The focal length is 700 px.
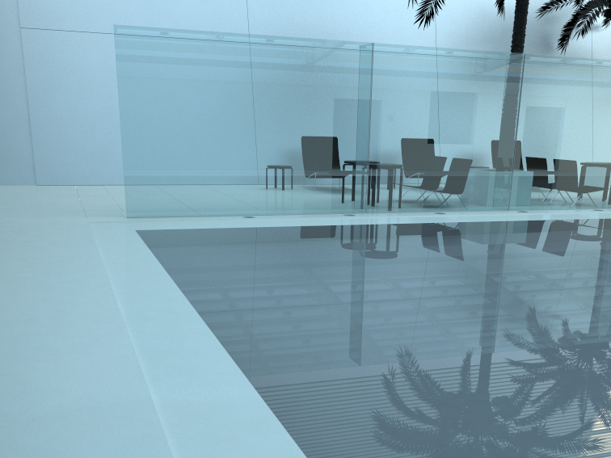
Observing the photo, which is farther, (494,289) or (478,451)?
(494,289)

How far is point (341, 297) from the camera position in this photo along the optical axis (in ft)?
20.4

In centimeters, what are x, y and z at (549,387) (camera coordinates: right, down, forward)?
(145, 92, 403)

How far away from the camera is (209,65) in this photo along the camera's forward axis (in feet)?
36.4

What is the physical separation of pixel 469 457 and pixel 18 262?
18.6 feet

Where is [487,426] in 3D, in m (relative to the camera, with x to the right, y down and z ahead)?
(0.93, 0.99, 3.44)

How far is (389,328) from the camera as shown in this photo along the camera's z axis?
207 inches

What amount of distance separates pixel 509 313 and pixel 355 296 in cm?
136

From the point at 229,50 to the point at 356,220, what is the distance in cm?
314

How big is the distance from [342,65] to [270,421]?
901 centimetres

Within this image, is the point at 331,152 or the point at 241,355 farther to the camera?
the point at 331,152

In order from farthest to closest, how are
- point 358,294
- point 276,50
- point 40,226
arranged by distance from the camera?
1. point 276,50
2. point 40,226
3. point 358,294

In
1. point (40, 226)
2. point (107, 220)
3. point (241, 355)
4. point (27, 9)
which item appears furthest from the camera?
point (27, 9)

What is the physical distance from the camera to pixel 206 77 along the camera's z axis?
11.1 metres

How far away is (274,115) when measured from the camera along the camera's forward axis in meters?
11.5

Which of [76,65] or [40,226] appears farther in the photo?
[76,65]

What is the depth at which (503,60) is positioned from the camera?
12656 mm

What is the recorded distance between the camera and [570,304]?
6.10 metres

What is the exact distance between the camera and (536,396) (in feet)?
12.7

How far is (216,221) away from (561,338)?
22.2 ft

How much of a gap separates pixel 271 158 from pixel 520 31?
567cm

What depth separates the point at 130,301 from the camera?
5857 millimetres

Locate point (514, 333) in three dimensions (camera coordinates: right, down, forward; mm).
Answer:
(1562, 767, 5176)
